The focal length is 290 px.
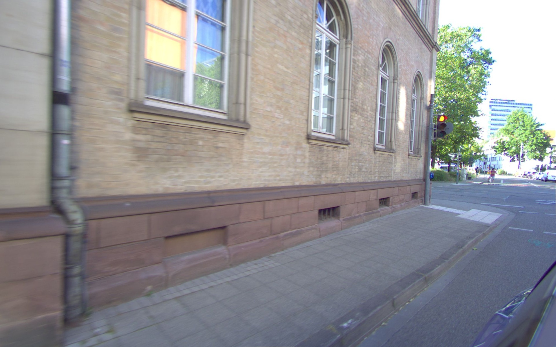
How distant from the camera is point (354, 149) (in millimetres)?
6422

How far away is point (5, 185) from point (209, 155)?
6.21 ft

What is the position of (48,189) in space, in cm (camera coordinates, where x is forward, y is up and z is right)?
(217, -14, -171)

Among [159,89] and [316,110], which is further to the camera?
[316,110]

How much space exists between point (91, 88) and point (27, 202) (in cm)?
104

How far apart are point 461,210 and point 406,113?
3757 mm

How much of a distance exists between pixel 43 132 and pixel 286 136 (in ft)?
10.3

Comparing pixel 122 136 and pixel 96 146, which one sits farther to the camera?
pixel 122 136

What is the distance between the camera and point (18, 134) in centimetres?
186

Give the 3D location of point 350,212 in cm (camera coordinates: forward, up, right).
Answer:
(618, -89, 164)

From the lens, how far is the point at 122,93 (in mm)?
2663

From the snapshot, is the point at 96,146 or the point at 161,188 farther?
the point at 161,188

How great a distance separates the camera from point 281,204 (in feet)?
14.4

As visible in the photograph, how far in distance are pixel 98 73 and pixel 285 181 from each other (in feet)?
9.37

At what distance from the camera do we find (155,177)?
296 centimetres

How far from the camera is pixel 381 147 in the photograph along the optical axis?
7397 millimetres

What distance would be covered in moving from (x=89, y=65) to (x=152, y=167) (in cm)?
101

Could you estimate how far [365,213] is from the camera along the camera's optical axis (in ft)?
22.2

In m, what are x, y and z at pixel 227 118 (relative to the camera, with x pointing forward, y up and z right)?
(3.57, 0.61, -0.59)

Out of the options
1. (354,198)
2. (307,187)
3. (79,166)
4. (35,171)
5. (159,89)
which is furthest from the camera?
(354,198)

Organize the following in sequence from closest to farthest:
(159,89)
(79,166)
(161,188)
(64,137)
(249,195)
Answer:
(64,137) < (79,166) < (161,188) < (159,89) < (249,195)

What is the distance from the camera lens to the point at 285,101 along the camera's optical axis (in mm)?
4508

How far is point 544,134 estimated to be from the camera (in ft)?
257
